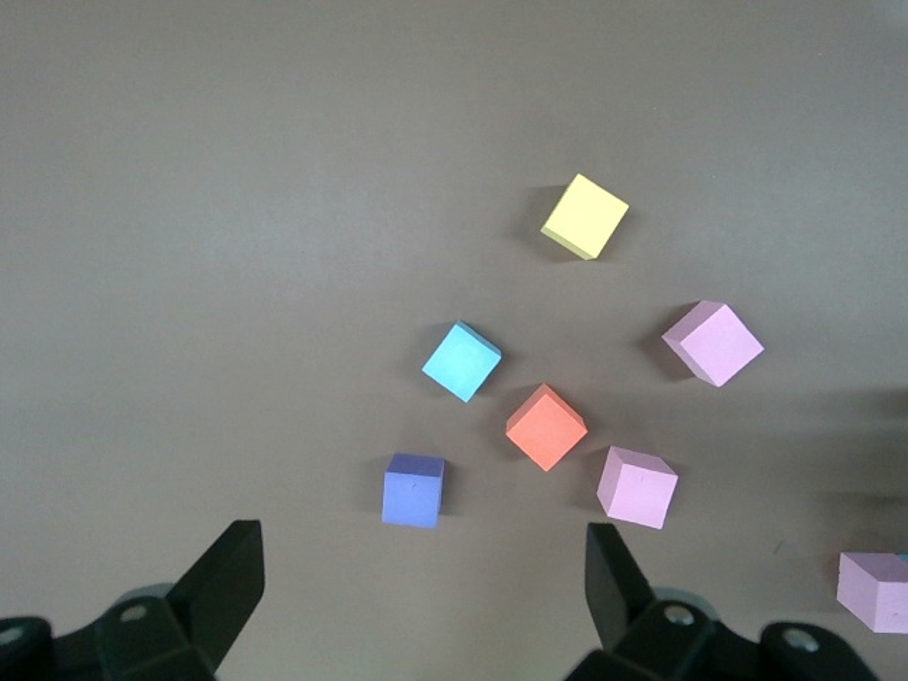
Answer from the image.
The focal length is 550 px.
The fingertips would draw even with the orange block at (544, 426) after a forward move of 40.9 centimetres.
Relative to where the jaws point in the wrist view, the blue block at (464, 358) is 1.4 centimetres up.
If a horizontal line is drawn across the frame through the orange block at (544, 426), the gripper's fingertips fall below it.
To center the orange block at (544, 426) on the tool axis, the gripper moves 9.9 centimetres right and 5.7 centimetres down.
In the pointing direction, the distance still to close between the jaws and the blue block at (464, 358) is 41.3 centimetres.
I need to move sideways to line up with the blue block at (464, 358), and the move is 1.6 centimetres right.
